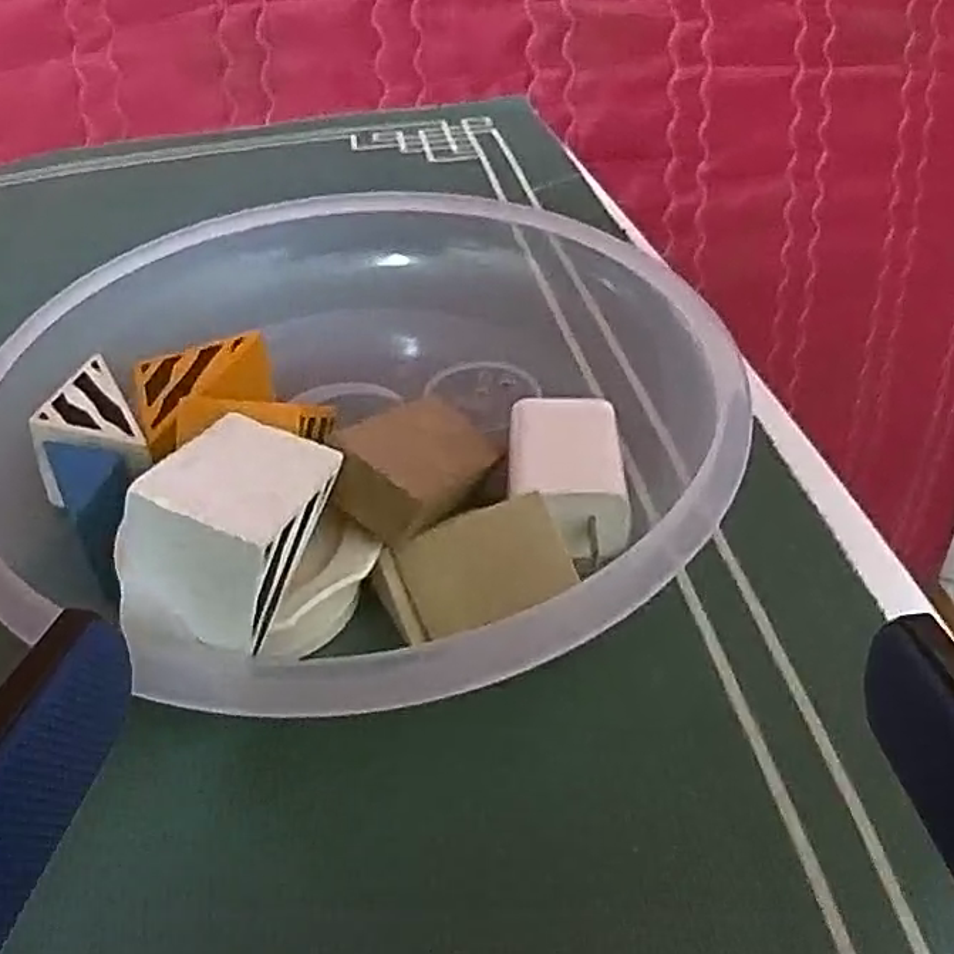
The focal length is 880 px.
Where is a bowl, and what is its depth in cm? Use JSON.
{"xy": [376, 299], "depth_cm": 31.8}
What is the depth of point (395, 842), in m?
0.154
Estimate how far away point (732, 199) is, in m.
0.613
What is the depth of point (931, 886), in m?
0.135
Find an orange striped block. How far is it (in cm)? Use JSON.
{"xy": [218, 368], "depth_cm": 23.9}
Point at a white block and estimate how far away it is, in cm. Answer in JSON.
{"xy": [565, 452], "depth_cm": 21.8}
